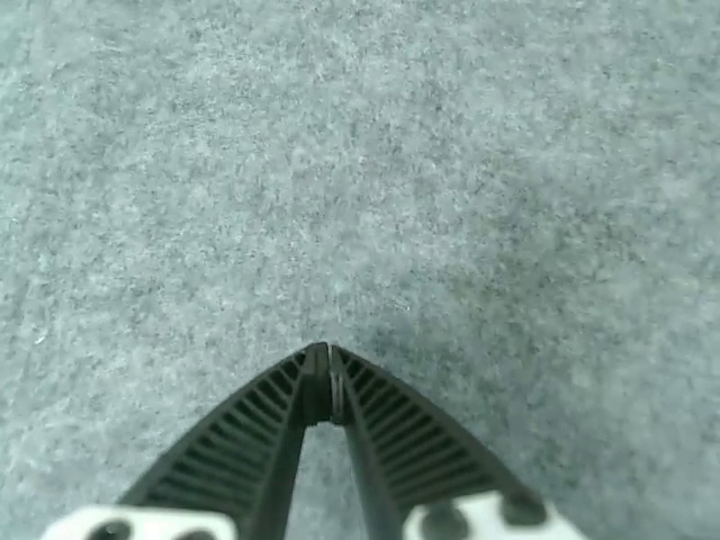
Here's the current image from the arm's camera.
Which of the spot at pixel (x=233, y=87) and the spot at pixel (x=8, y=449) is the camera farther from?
Between the spot at pixel (x=233, y=87) and the spot at pixel (x=8, y=449), the more distant from the lens is the spot at pixel (x=233, y=87).
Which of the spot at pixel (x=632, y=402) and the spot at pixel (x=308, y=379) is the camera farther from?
Between the spot at pixel (x=632, y=402) and the spot at pixel (x=308, y=379), the more distant from the lens is the spot at pixel (x=632, y=402).
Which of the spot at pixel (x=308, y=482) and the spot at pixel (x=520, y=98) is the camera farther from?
Between the spot at pixel (x=308, y=482) and the spot at pixel (x=520, y=98), the more distant from the lens is the spot at pixel (x=520, y=98).
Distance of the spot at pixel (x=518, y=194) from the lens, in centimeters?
The distance between the lens and the spot at pixel (x=518, y=194) is 18.6 cm.
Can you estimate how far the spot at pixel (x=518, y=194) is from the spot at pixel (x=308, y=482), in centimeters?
Taking depth into account, the spot at pixel (x=308, y=482) and the spot at pixel (x=518, y=194) are 12.2 cm apart.
